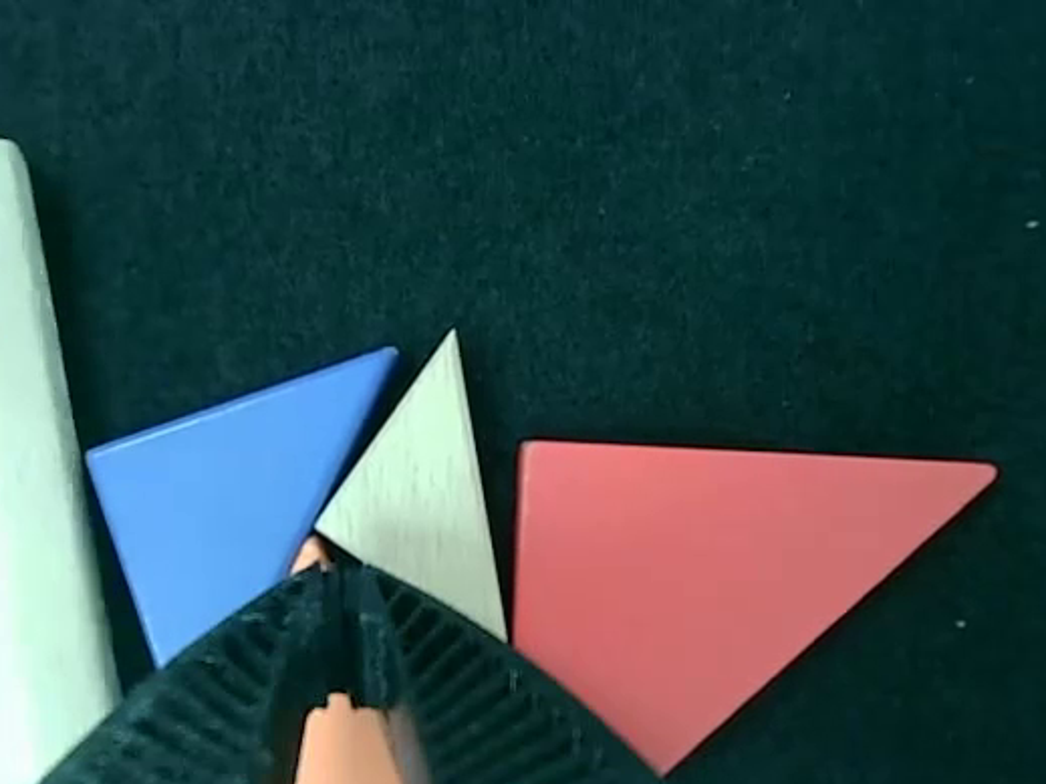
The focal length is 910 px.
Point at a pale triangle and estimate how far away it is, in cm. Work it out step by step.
Position in the image: (424, 504)
Edges: (321, 512), (480, 485)
Size in the image = √((480 − 321)² + (512 − 485)²) = 161 px
True size ≈ 2.3 cm
Distance from the camera = focal length × true size / size in the image = 910 × 2.3 / 161 = 13.0 cm
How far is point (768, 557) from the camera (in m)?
0.131
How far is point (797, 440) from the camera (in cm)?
13.8
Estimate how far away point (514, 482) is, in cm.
13.9
